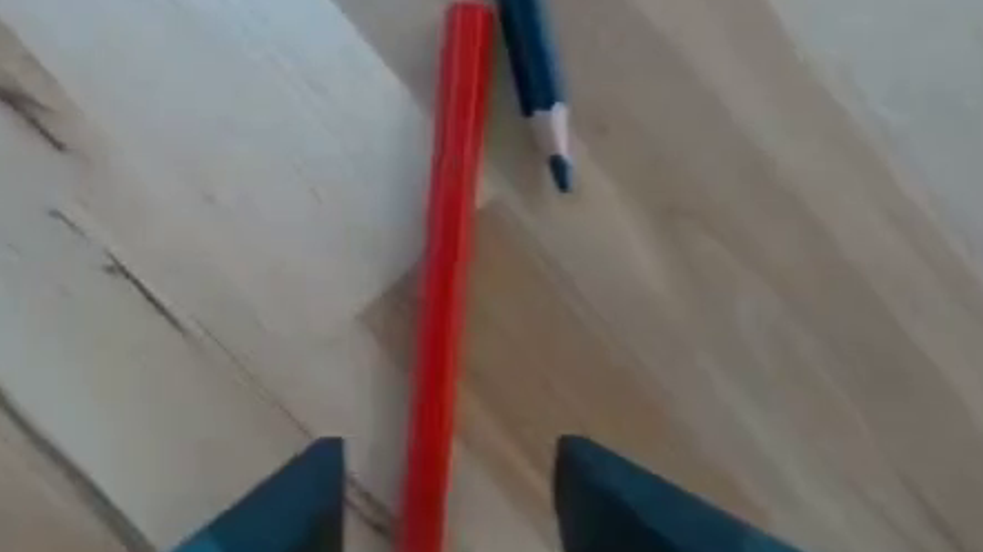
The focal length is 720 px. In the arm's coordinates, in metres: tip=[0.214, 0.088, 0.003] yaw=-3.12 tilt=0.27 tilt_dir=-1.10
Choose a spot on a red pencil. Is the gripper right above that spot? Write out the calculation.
Red pencil: at (433, 364)
Going straight down, the gripper lands at: (463, 446)
Error right in the image ≈ -0.005 m
Error up in the image ≈ 0.015 m
Image right, in the arm's axes = (cos(yaw), sin(yaw)) = (cos(-3.12), sin(-3.12)) = (-1.000, -0.022)
Image up, in the arm's axes = (-sin(yaw), cos(yaw)) = (0.022, -1.000)
Move = error right × image right + error up × image up = -0.005 × (-1.000, -0.022) + 0.015 × (0.022, -1.000) = (0.005, -0.015) m
Goal = tip + move = (0.214, 0.088) + (0.005, -0.015) = (0.219, 0.073) m
Distance to move = √(0.005² + (-0.015)²) = 0.016 m
Lined up (within 0.02 m)? 0.016 < 0.02, so yes
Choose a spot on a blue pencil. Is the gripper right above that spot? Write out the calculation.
Blue pencil: at (527, 43)
Going straight down, the gripper lands at: (463, 446)
Error right in the image ≈ 0.009 m
Error up in the image ≈ 0.065 m
Image right, in the arm's axes = (cos(yaw), sin(yaw)) = (cos(-3.12), sin(-3.12)) = (-1.000, -0.022)
Image up, in the arm's axes = (-sin(yaw), cos(yaw)) = (0.022, -1.000)
Move = error right × image right + error up × image up = 0.009 × (-1.000, -0.022) + 0.065 × (0.022, -1.000) = (-0.008, -0.065) m
Goal = tip + move = (0.214, 0.088) + (-0.008, -0.065) = (0.206, 0.023) m
Distance to move = √((-0.008)² + (-0.065)²) = 0.065 m
Lined up (within 0.02 m)? 0.065 ≥ 0.02, so no
